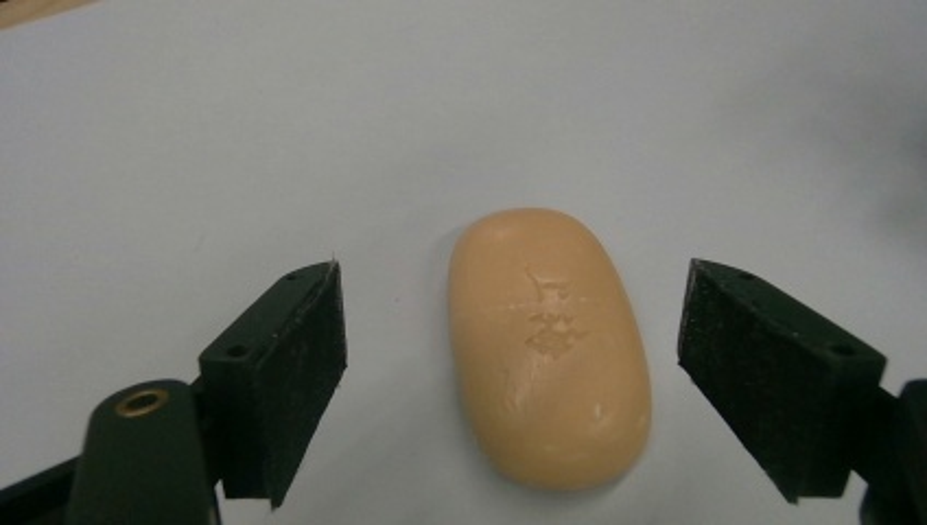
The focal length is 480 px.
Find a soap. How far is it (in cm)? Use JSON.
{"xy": [552, 348], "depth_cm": 13.4}
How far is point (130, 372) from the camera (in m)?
0.154
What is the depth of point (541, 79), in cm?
23.7
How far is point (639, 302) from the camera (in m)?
0.171
